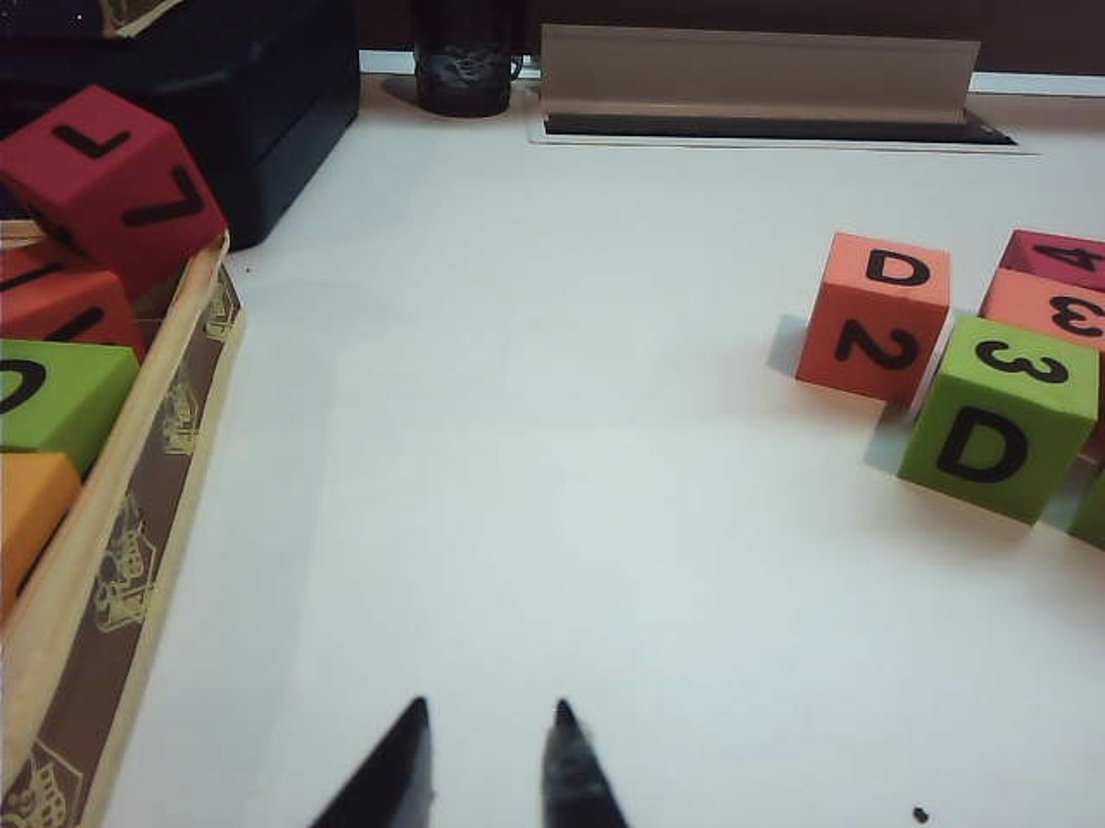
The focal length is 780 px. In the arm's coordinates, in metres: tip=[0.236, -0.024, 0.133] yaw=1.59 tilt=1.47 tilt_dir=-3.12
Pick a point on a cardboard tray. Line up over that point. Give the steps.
Cardboard tray: pixel (123, 516)
Spot straight below the gripper: below the picture
Gap right in the picture ≈ -0.113 m
Gap up in the picture ≈ 0.105 m
Picture right, in the arm's axes = (cos(yaw), sin(yaw)) = (cos(1.59), sin(1.59)) = (-0.019, 1.000)
Picture up, in the arm's axes = (-sin(yaw), cos(yaw)) = (-1.000, -0.019)
Move = gap right * picture right + gap up * picture up = -0.113 * (-0.019, 1.000) + 0.105 * (-1.000, -0.019) = (-0.103, -0.115) m
New position = tip + move = (0.236, -0.024) + (-0.103, -0.115) = (0.133, -0.139) m
Length of the move = sqrt((-0.103)^2 + (-0.115)^2) = 0.154 m
Lined up before the move (within 0.02 m)? 0.154 >= 0.02, so no
